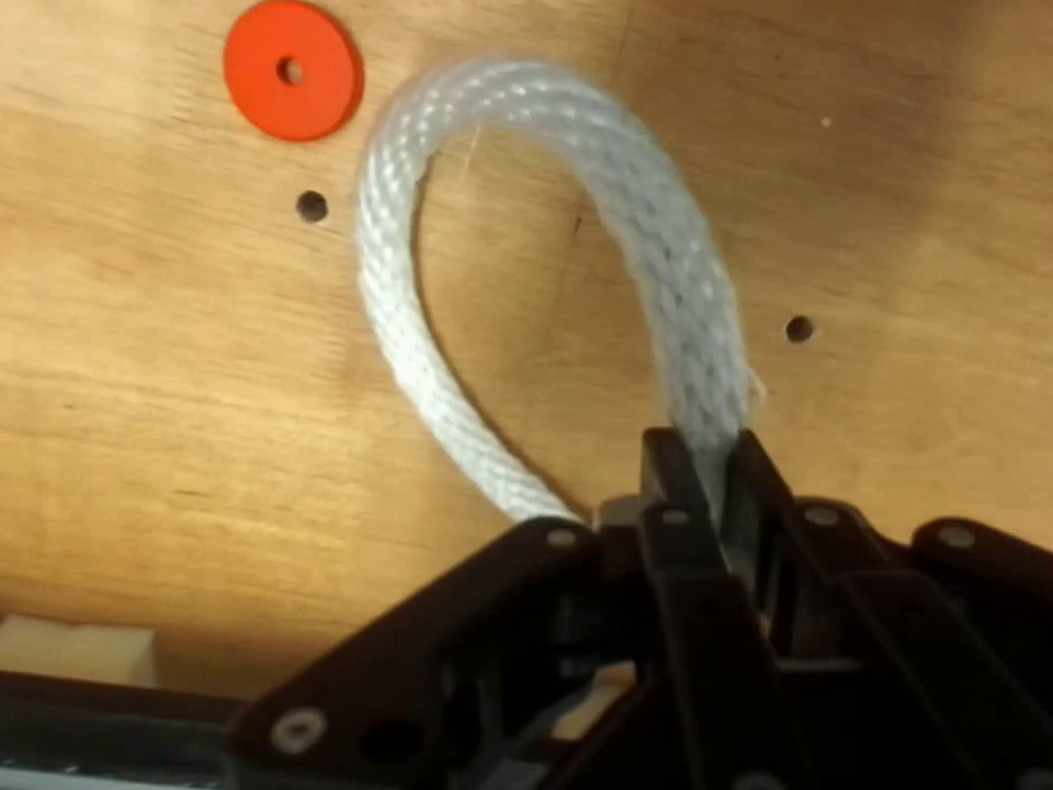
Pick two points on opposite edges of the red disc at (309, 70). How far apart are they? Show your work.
Physical size ≈ 3.8 cm
Endpoints: (224, 70), (361, 70)
Size in pixels = 361 − 224 = 137 px
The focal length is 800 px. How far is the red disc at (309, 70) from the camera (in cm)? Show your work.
Distance from the camera = focal length × physical size / size in pixels = 800 × 3.8 / 137 = 22.2 cm
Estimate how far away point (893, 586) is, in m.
0.10
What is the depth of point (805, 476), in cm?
28.1
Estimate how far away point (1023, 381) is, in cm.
27.0
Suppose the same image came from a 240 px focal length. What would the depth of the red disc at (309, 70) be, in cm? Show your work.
Distance from the camera = focal length × physical size / size in pixels = 240 × 3.8 / 137 = 6.7 cm
